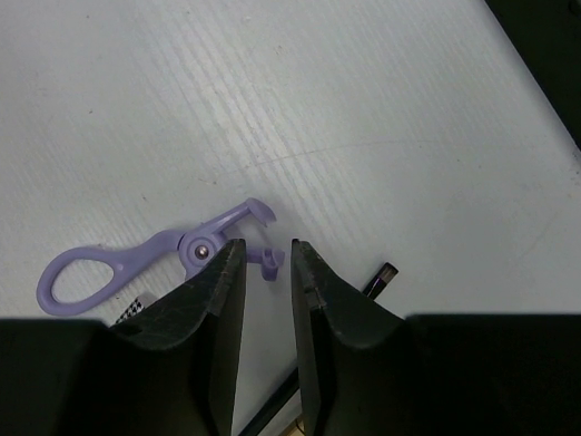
Q1. What side-to-side motion aligns the claw with the lilac-handled scissors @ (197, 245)? Round it. Tell me briefly.
A1. Close to 3 cm left.

Q2. What's the camera depth reading for the lilac-handled scissors? Round it. Tell me briefly.
A2. 17 cm.

